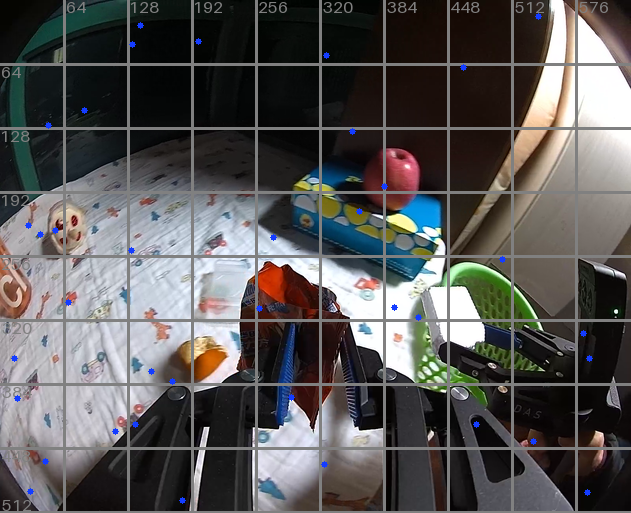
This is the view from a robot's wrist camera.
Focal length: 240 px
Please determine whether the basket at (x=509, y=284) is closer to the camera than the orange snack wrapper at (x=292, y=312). No.
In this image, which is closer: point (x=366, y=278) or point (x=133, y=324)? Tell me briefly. Closer: point (x=133, y=324)
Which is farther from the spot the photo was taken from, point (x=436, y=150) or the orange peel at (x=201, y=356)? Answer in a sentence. Point (x=436, y=150) is the farther one.
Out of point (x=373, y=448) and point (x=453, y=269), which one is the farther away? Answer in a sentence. The more distant is point (x=453, y=269).
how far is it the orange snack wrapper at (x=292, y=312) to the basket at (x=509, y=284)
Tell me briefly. Best guess: 16.9 inches.
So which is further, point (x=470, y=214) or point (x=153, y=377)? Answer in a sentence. My answer is point (x=470, y=214).
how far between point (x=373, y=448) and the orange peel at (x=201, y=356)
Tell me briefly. Estimated: 7.7 inches.
